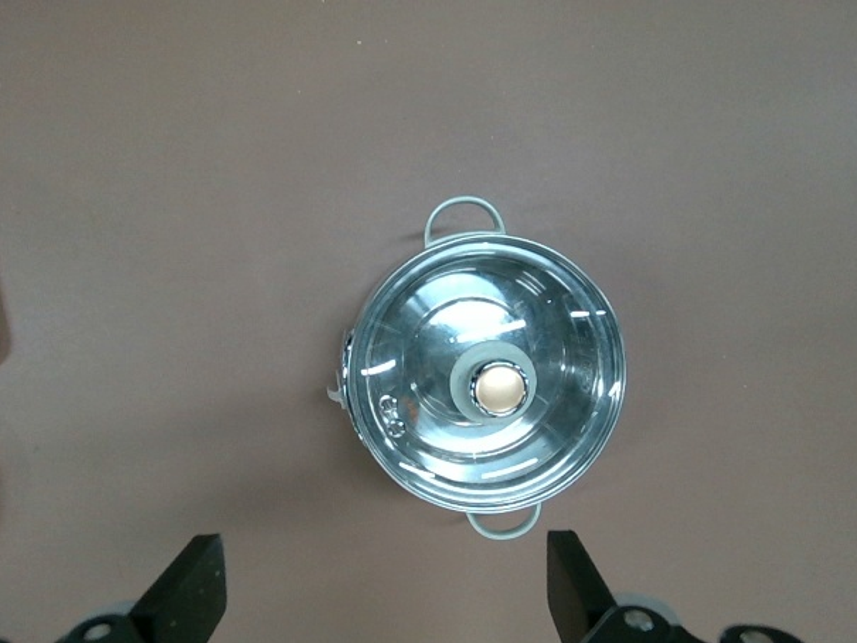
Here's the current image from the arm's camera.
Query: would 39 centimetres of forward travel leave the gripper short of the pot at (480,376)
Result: no
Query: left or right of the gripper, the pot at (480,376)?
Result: Looks like right.
